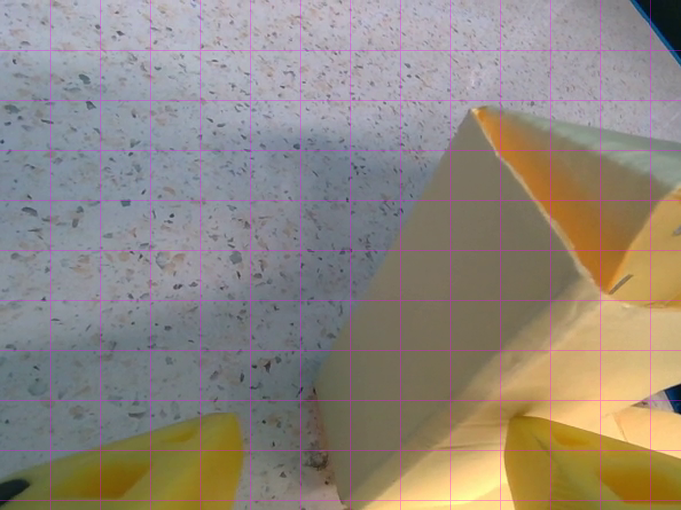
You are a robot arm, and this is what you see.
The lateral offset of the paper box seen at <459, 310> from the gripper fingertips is 1.6 cm to the right.
